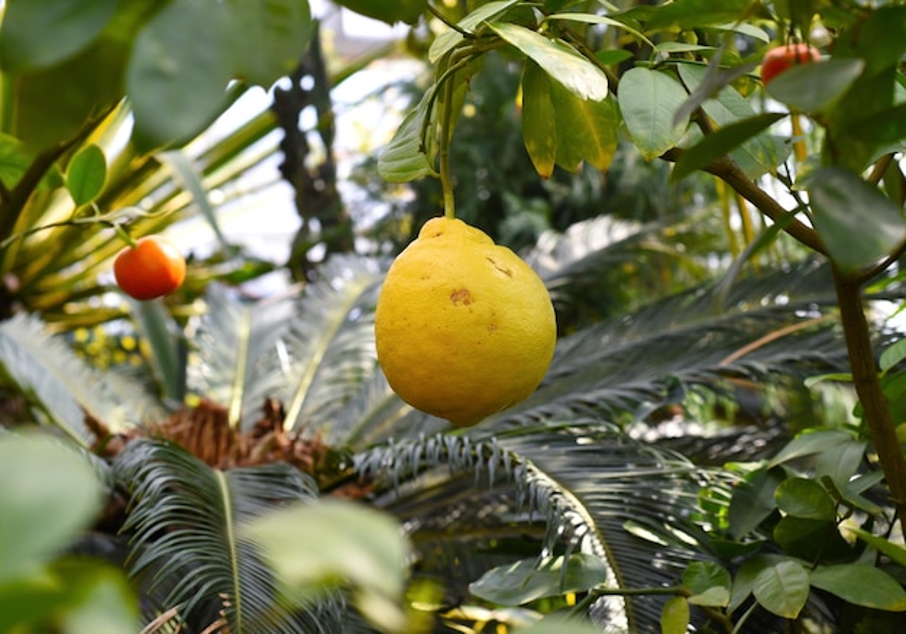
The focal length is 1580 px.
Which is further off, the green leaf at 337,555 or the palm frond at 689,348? The palm frond.
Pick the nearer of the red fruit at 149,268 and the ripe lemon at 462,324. The ripe lemon.
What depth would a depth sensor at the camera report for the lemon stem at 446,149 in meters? 0.855 m.
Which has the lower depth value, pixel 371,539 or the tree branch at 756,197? Pixel 371,539.
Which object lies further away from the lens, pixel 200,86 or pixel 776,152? Pixel 776,152.
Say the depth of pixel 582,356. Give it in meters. 2.046 m.
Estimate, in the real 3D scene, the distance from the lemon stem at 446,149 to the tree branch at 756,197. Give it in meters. 0.171 m.
